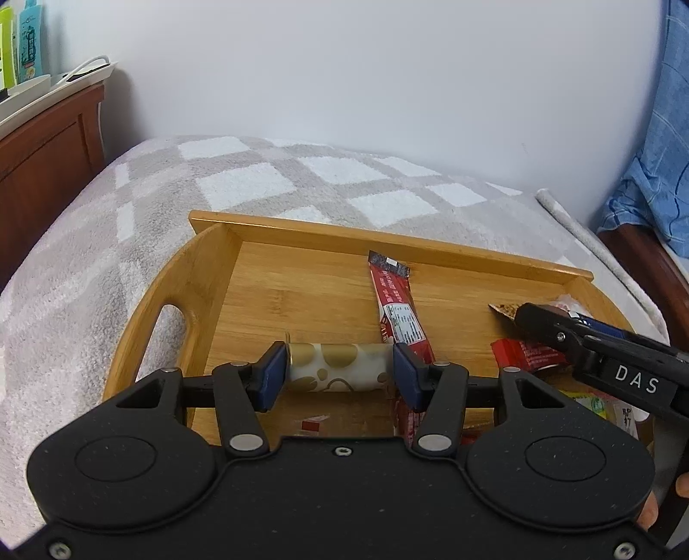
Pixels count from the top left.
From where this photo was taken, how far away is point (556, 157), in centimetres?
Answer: 47.1
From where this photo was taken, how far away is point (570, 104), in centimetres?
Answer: 39.5
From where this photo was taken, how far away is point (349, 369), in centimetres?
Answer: 13.9
